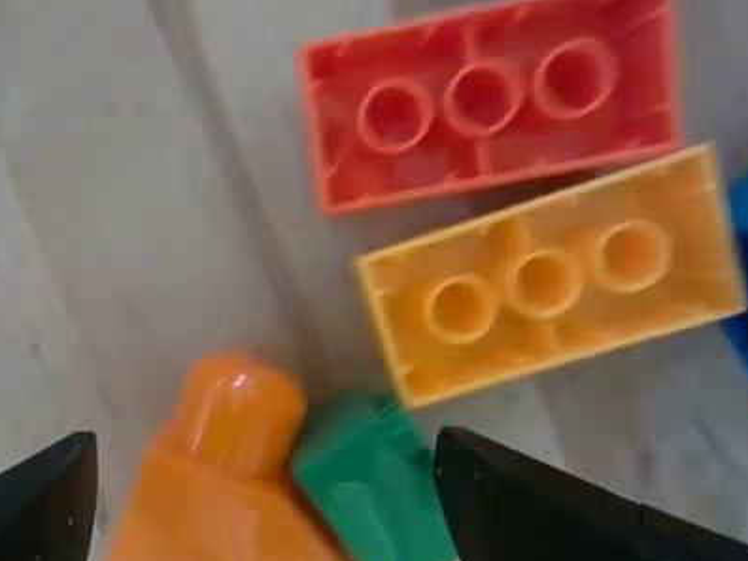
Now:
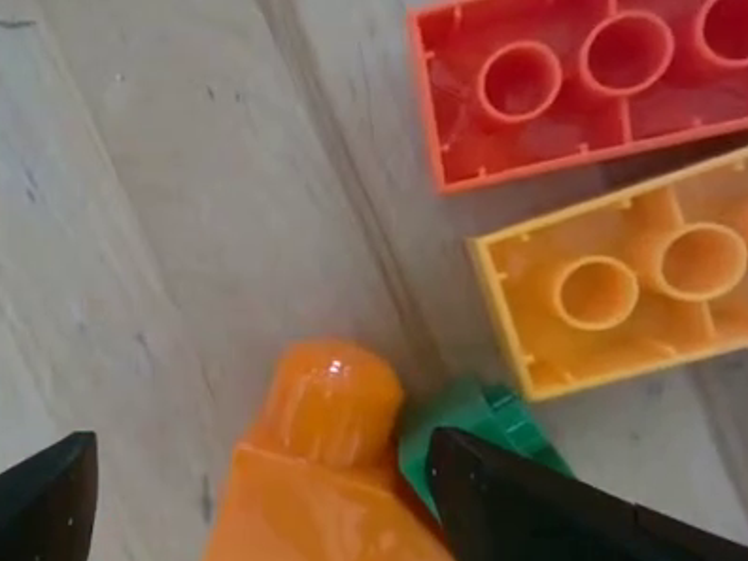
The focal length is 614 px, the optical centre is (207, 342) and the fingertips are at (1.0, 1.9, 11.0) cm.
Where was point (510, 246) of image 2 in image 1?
[388, 265]
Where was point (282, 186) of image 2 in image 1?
[181, 203]
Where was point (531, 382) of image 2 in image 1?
[408, 391]
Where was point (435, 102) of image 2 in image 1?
[322, 130]
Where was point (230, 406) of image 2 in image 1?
[128, 419]
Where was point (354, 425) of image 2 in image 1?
[259, 436]
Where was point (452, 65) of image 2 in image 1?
[337, 96]
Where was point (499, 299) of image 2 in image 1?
[379, 314]
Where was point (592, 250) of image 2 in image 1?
[457, 270]
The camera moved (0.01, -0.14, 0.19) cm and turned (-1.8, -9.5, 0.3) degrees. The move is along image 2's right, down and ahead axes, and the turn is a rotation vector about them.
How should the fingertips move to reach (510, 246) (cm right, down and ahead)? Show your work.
Same point in image 1: (388, 265)
Lens distortion: small
With the camera's turn undone = (388, 265) rotated by (1.8, 9.5, -0.3) degrees = (506, 238)
Parallax in y = 238 - 246 = -8 px, too small to triangulate
Estimated depth ≈ 9.8 cm
Right of the camera = (x - centre x) × depth / focal length = (510 - 207) × 9.8 / 614 = 4.8 cm
Down from the camera = (y - centre y) × depth / focal length = (246 - 342) × 9.8 / 614 = -1.5 cm
From the fingertips = (right, down, depth) - fingertips = (4.8, -1.5, 9.8) - (1.0, 1.9, 11.0) = (3.8, -3.4, -1.2) cm
Between the fingers? no
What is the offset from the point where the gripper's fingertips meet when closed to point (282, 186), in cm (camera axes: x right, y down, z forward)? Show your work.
Same point in image 1: (181, 203)
Lens distortion: small
With the camera's turn undone = (181, 203) rotated by (1.8, 9.5, -0.3) degrees = (283, 181)
Parallax in y = 181 - 186 = -5 px, too small to triangulate
Estimated depth ≈ 12.6 cm
Right of the camera = (x - centre x) × depth / focal length = (282 - 207) × 12.6 / 614 = 1.5 cm
Down from the camera = (y - centre y) × depth / focal length = (186 - 342) × 12.6 / 614 = -3.2 cm
From the fingertips = (right, down, depth) - fingertips = (1.5, -3.2, 12.6) - (1.0, 1.9, 11.0) = (0.5, -5.1, 1.6) cm
Between the fingers? no
